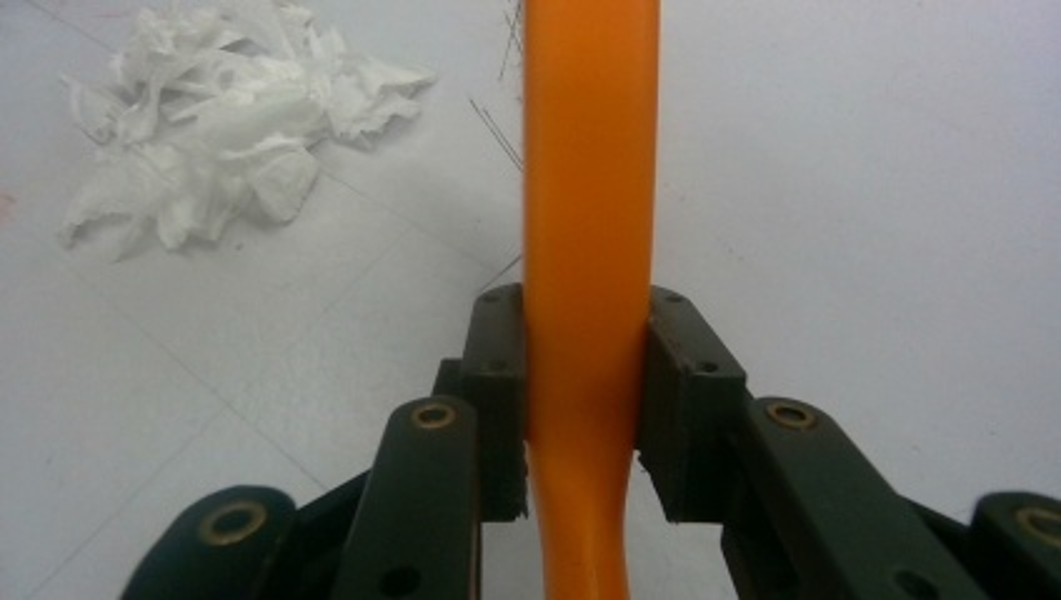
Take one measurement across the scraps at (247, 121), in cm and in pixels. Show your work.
Real size ~ 15.1 cm
Opposite edges: (95, 137), (419, 103)
Size in pixels = sqrt((419 - 95)**2 + (137 - 103)**2) = 326 px
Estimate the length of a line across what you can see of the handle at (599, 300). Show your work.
Real size ~ 2.1 cm
Opposite edges: (524, 300), (646, 300)
Size in pixels = 646 - 524 = 122 px
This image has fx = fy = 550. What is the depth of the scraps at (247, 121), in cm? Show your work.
Depth = focal length * real size / size in pixels = 550 * 15.1 / 326 = 25.5 cm
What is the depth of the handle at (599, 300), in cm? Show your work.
Depth = focal length * real size / size in pixels = 550 * 2.1 / 122 = 9.5 cm
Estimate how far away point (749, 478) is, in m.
0.069
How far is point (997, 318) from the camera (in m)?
0.186
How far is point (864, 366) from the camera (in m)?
0.178
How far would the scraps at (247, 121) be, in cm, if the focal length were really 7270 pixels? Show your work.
Depth = focal length * real size / size in pixels = 7270 * 15.1 / 326 = 336.7 cm
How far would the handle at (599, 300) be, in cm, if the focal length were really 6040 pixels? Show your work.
Depth = focal length * real size / size in pixels = 6040 * 2.1 / 122 = 104.0 cm
